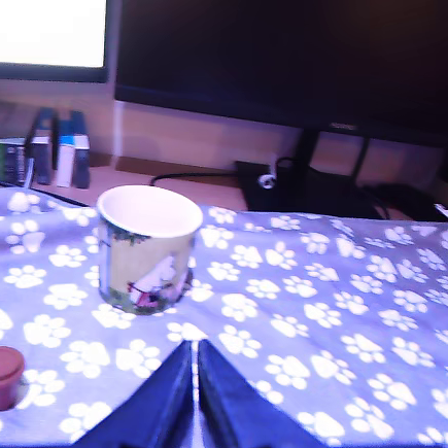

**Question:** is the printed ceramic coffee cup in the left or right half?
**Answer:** left

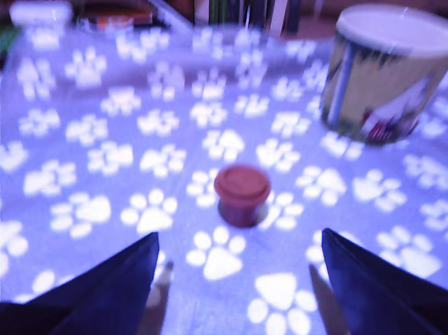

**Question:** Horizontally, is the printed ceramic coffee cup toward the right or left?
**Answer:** right

